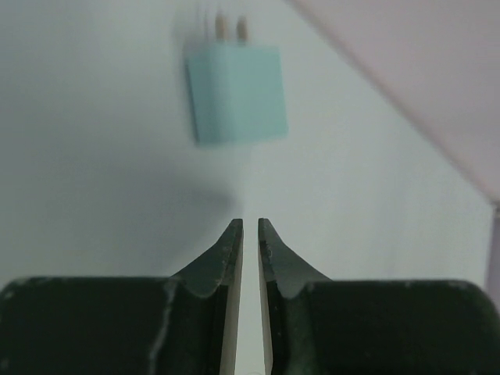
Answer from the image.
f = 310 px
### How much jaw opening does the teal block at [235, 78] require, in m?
about 0.043 m

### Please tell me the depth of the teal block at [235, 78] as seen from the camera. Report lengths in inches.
about 5.0 in

